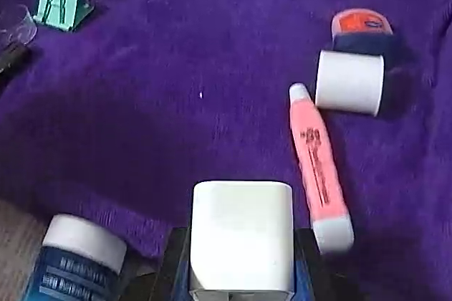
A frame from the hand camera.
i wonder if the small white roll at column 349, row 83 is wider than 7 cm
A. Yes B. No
B. No
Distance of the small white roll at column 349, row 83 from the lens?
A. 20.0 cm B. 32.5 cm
A. 20.0 cm
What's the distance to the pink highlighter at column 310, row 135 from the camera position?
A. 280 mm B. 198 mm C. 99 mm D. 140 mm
B. 198 mm
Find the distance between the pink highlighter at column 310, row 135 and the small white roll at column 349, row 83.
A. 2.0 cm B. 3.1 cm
B. 3.1 cm
